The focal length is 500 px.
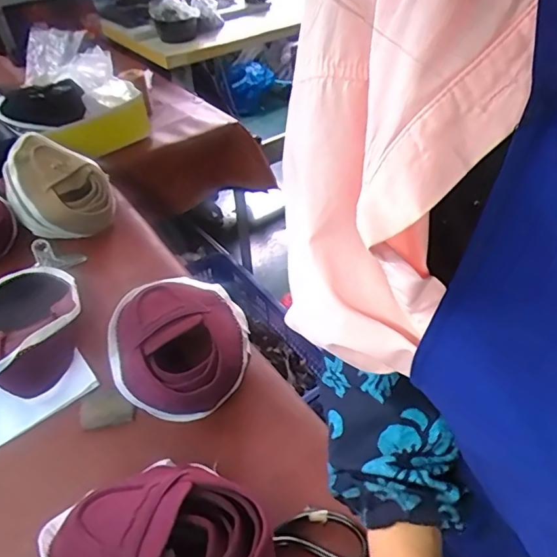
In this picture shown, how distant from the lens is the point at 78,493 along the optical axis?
0.579 meters

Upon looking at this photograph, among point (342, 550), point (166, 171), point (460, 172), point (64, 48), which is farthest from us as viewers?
point (64, 48)

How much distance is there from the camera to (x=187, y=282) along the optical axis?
728mm

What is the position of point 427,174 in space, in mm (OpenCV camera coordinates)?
(55, -39, 184)

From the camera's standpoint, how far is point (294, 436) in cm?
62.0

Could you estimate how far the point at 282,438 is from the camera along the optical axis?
617 mm

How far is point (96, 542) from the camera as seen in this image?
0.445m

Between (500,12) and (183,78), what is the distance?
1.918 m

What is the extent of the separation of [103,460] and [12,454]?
121 mm

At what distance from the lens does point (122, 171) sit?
3.648 ft

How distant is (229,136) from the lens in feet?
4.649

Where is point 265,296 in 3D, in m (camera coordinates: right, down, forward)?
(-0.045, 0.060, 1.643)

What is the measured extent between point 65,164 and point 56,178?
0.041 meters

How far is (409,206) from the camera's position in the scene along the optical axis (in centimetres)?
18.6

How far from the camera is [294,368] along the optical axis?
1.373 meters

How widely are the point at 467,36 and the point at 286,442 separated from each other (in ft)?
1.720

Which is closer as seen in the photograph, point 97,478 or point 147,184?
point 97,478

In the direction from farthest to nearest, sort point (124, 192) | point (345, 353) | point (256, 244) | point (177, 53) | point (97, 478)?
1. point (256, 244)
2. point (177, 53)
3. point (124, 192)
4. point (97, 478)
5. point (345, 353)

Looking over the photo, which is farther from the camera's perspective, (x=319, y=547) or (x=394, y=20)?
(x=319, y=547)

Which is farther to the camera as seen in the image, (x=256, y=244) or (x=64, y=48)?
(x=256, y=244)

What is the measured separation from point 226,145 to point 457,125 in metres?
1.286

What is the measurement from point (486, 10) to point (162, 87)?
172.9cm

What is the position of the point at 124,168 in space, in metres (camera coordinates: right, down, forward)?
(-0.350, -0.249, 1.123)
